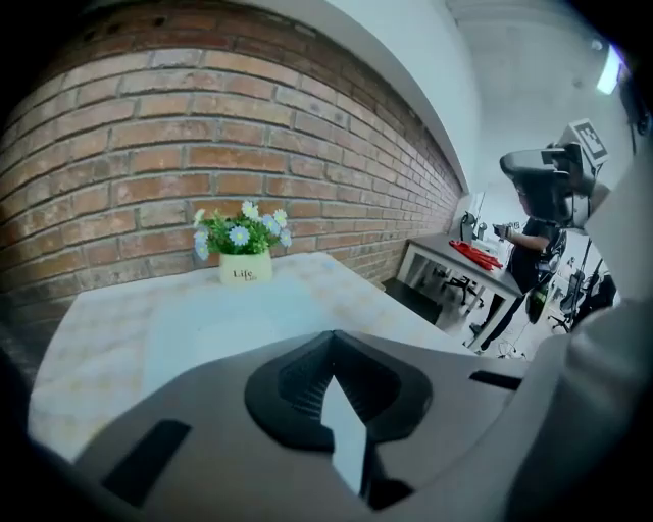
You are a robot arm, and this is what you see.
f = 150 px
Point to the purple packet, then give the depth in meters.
I can't tell, because I don't see any purple packet.
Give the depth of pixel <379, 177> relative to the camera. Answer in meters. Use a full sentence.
The range from the camera to pixel <379, 177> is 0.590 m.
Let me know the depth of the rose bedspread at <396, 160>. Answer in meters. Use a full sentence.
I can't see the rose bedspread here.
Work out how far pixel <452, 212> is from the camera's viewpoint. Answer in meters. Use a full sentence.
In this image, the depth of pixel <452, 212> is roughly 1.734 m.
